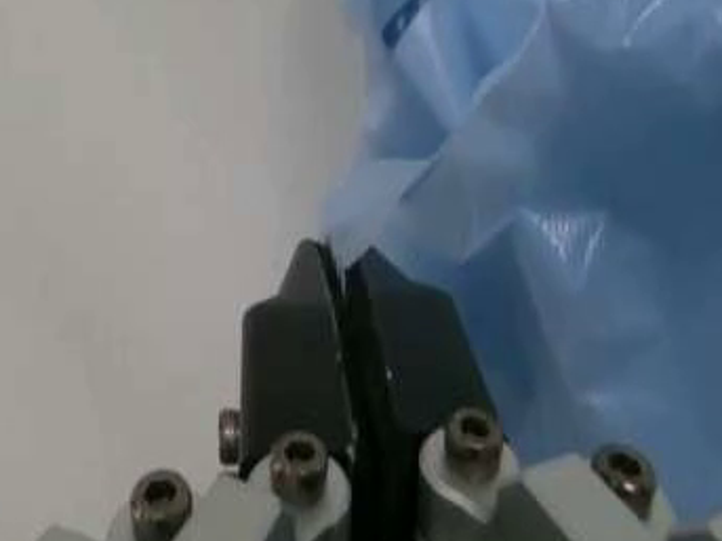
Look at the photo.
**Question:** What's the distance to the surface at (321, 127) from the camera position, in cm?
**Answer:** Around 25.6 centimeters.

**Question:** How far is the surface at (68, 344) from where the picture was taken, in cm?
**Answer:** Around 42.1 centimeters.

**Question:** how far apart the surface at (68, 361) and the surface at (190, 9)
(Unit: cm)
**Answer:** Around 24.5 centimeters.

